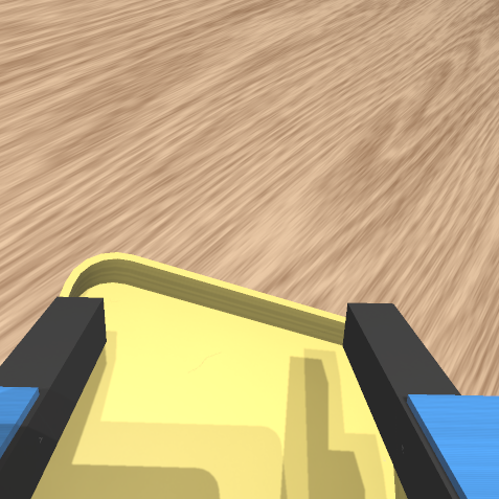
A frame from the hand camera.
What is the current distance between the fingertips and the tray at (213, 399)? (in centimeters) A rough figure will do. Answer in JSON.
Answer:
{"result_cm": 3}
The point at (319, 372): still ahead of the fingertips after they advance 6 centimetres in the direction they face? Answer in JSON.
Answer:
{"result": false}
Move the jaws to point at the point at (319, 372): how far each way? (in centimeters) A rough figure will do. Answer in JSON. Positive means right and down.
Answer:
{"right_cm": 3, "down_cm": 3}
in gripper-cam coordinates, is the point at (307, 61) an up move or a down move? Answer in JSON.
Answer:
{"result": "up"}
Depth estimate for the point at (307, 61), please. (in centimeters) A rough figure will do. Answer in JSON.
Answer:
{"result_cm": 26}
Do we move right or left to line up with the point at (307, 61)? Answer in JSON.
Answer:
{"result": "right"}
